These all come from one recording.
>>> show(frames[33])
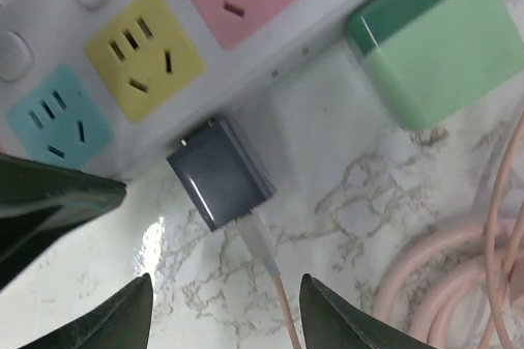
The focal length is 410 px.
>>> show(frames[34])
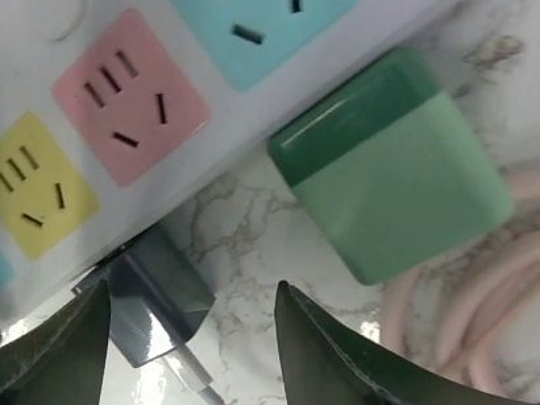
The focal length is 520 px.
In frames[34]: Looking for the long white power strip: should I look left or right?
left

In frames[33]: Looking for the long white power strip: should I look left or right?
left

